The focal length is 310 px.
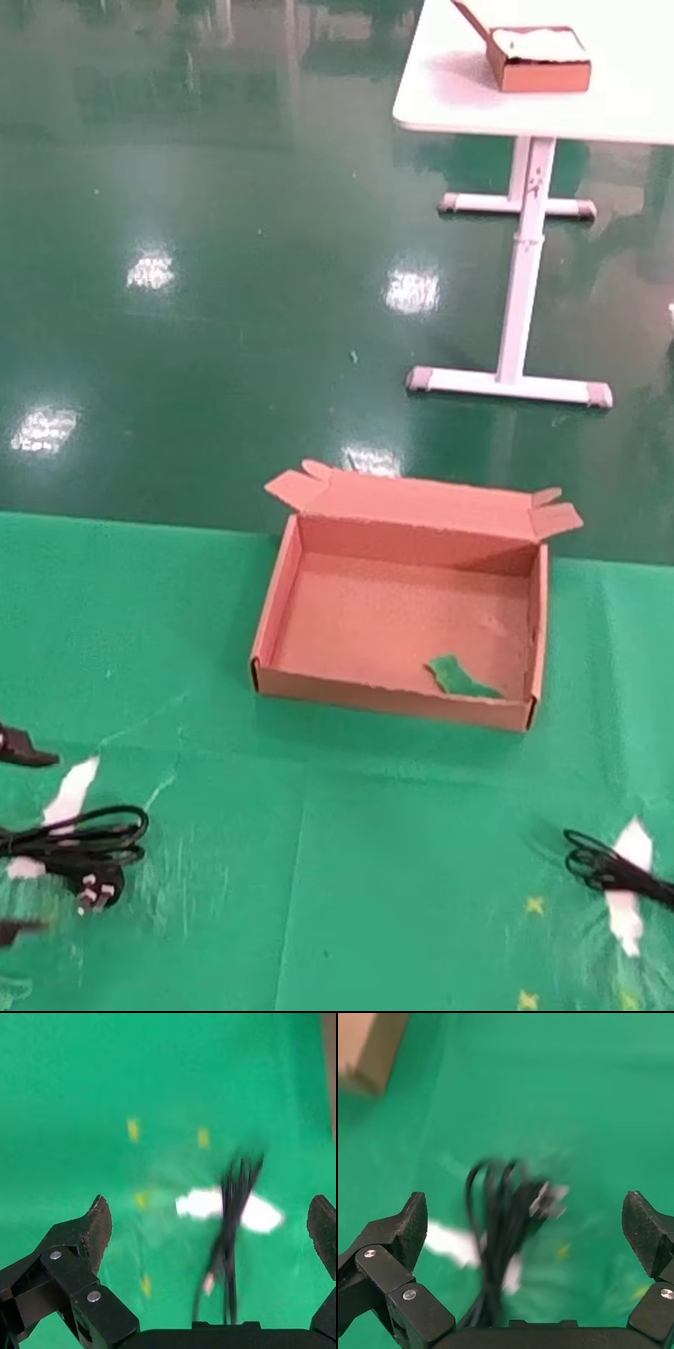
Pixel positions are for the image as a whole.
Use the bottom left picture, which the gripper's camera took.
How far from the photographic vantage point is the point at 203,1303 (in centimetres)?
26.2

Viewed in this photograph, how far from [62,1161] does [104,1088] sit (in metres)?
0.08

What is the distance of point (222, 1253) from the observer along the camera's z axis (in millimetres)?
274

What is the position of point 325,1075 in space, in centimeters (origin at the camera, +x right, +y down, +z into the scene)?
(18.0, -12.0, 33.6)

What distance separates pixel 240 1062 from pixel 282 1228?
183 millimetres

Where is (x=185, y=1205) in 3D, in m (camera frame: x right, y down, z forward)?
(0.016, 0.023, 0.282)

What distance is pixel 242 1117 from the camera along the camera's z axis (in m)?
0.31

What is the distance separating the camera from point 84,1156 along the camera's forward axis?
0.28 metres

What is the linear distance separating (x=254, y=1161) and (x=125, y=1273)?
6.37 inches

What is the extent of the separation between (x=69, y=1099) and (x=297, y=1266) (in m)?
0.27

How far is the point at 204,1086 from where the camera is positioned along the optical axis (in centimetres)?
31.6

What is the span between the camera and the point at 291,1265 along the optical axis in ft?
0.91

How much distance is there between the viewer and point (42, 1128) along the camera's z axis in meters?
0.29

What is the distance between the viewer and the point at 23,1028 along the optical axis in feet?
1.02

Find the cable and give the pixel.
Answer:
(232,1215)

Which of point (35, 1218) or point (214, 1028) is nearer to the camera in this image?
point (35, 1218)
